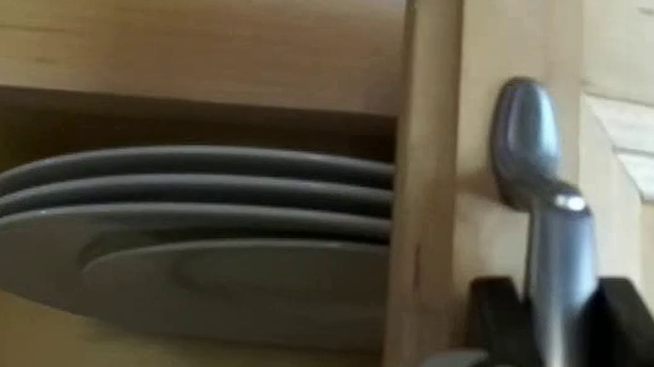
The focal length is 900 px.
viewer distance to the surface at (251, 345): 55.5 cm
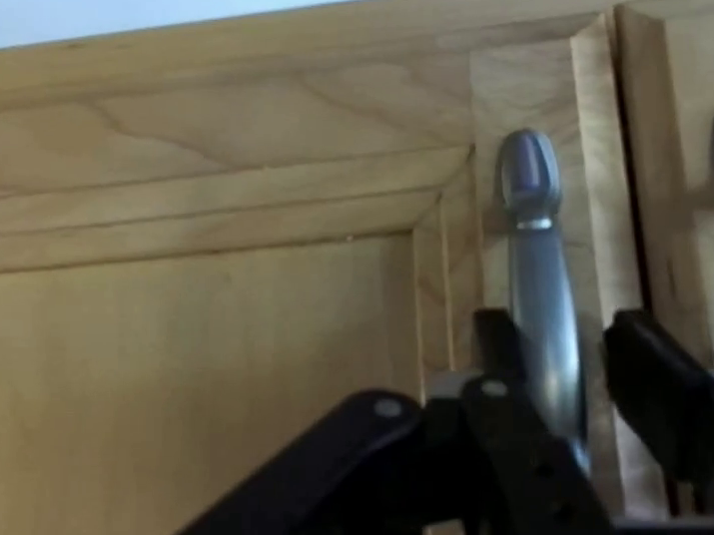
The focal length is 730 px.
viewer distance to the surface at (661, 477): 15.4 cm
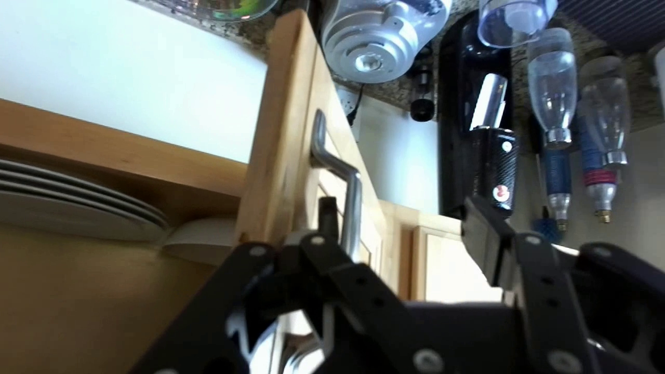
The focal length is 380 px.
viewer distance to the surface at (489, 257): 14.2 cm
